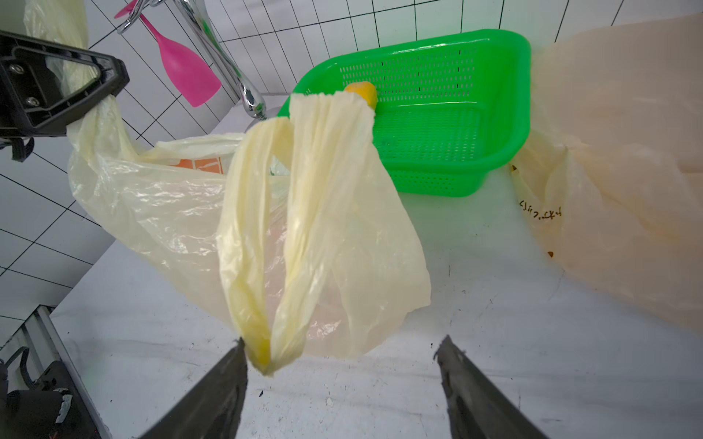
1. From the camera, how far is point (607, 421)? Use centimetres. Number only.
20.7
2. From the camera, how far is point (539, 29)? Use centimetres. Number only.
36.8
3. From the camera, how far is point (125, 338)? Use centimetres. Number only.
41.6
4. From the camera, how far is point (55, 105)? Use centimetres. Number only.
18.0
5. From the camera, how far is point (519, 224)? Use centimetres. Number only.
31.4
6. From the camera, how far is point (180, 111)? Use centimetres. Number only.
69.1
